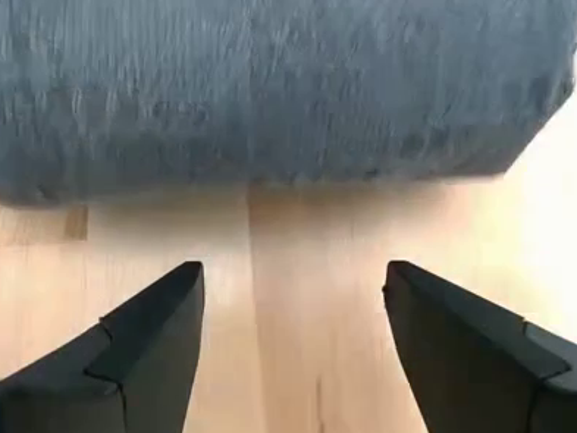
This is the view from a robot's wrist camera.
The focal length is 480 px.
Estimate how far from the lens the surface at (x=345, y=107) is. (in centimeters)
It's roughly 8.6 cm from the lens.
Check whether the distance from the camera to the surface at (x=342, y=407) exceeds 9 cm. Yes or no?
Yes.
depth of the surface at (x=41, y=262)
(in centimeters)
Close to 12.4 cm.
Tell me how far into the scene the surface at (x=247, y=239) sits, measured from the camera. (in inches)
About 5.3 in.
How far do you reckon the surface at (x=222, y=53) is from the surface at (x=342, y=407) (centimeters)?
Just about 9.5 cm.
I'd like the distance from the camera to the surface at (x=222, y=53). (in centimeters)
About 7.8 cm.
